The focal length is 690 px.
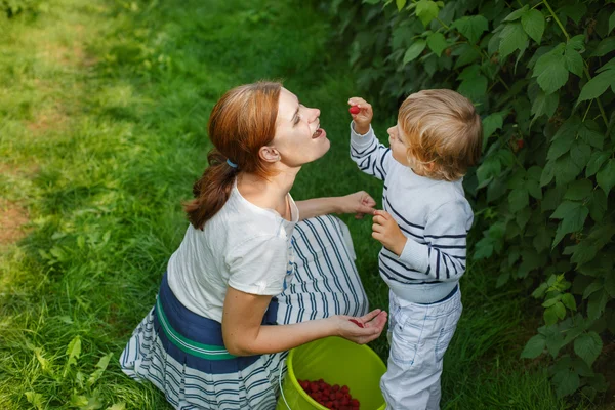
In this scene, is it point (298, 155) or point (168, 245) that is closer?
point (298, 155)

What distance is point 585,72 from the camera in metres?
2.08

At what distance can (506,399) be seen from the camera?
2412 millimetres

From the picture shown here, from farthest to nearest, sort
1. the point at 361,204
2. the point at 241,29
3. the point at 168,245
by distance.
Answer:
the point at 241,29, the point at 168,245, the point at 361,204

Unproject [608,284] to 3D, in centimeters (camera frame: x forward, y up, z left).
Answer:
(215, -25, -93)

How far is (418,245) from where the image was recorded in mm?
1996

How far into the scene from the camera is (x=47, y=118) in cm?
427

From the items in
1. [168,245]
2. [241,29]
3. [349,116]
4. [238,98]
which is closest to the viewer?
[238,98]

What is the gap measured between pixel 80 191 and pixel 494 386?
88.2 inches

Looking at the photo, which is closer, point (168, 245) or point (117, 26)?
point (168, 245)

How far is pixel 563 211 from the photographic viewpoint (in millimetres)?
2148

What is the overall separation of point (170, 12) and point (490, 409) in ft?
14.0

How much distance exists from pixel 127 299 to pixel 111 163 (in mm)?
1072

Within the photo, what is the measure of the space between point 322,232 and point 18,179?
187 centimetres

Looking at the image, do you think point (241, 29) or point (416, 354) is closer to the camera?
point (416, 354)

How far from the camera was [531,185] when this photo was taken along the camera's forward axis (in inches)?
96.7

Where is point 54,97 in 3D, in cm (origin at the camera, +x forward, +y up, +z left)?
(446, 69, 162)

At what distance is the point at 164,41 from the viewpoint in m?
5.08

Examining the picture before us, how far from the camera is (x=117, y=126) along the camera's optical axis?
13.4ft

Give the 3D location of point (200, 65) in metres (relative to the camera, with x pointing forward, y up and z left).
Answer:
(4.81, 0.97, 0.74)

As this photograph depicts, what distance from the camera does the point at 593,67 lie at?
225 cm

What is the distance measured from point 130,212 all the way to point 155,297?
597mm

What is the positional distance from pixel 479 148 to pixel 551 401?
94 cm
